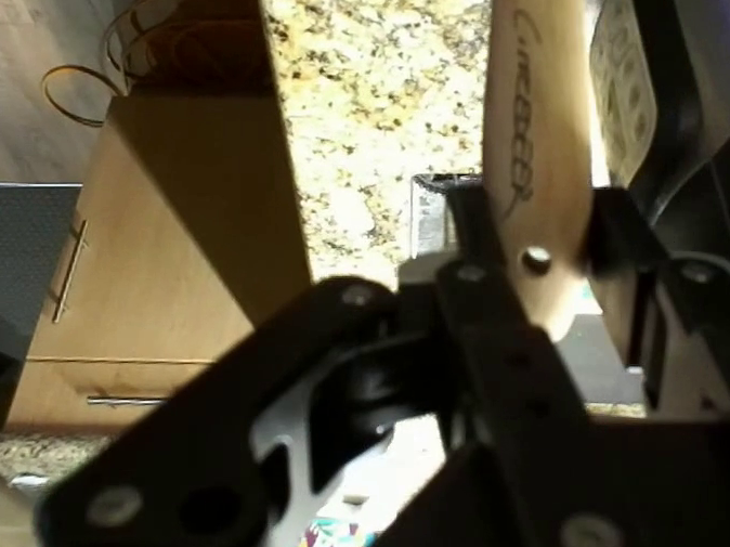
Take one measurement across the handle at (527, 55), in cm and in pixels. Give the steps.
Physical span ≈ 2.0 cm
Edge pixels: (488, 55), (586, 56)
Span in pixels = √((586 − 488)² + (56 − 55)²) = 98 px
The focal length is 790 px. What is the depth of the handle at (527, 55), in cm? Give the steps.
Depth = focal length × physical span ÷ span in pixels = 790 × 2.0 ÷ 98 = 16.1 cm
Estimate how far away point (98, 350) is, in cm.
134.2
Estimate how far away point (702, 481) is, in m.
0.087
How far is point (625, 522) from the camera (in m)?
0.071
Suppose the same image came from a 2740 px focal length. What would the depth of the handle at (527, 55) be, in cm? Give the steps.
Depth = focal length × physical span ÷ span in pixels = 2740 × 2.0 ÷ 98 = 55.9 cm
